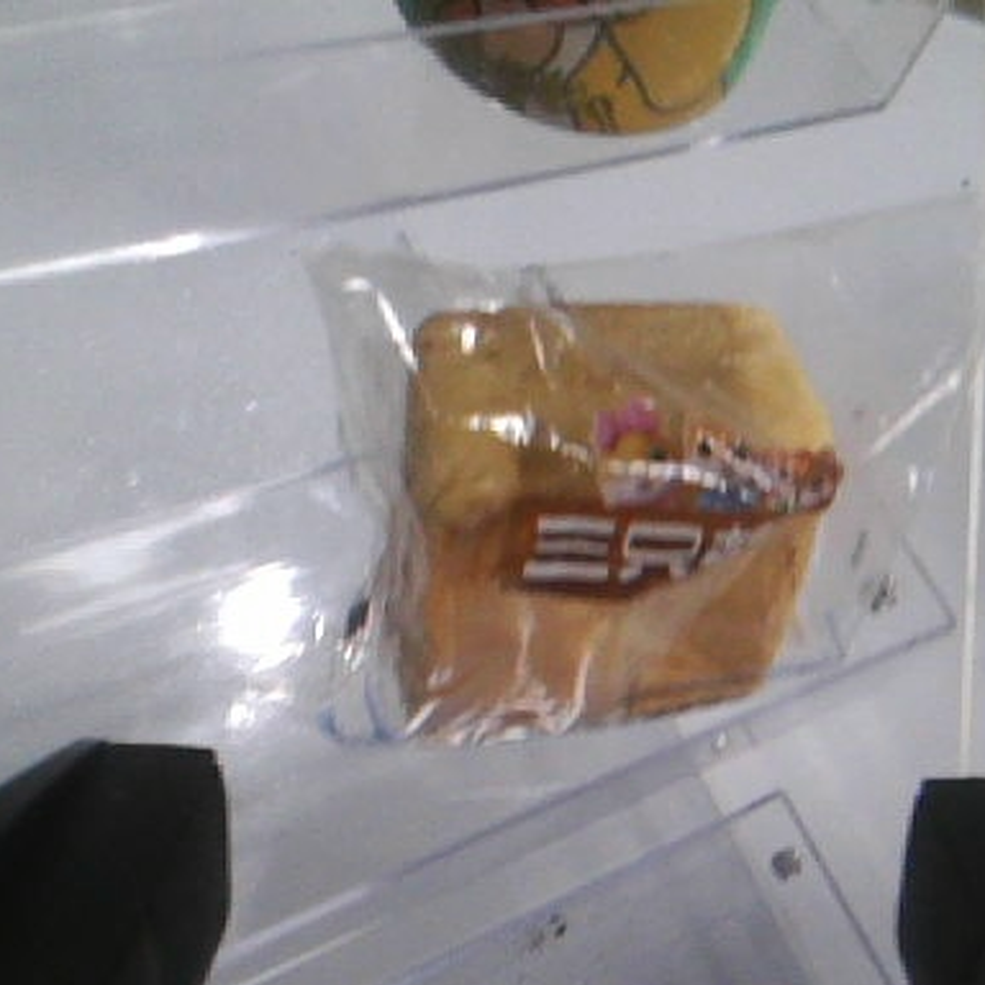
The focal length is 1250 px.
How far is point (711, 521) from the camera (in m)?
0.205
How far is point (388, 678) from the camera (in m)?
0.228
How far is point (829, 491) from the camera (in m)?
0.215
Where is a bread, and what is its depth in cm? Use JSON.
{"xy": [511, 652], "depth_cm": 21.9}
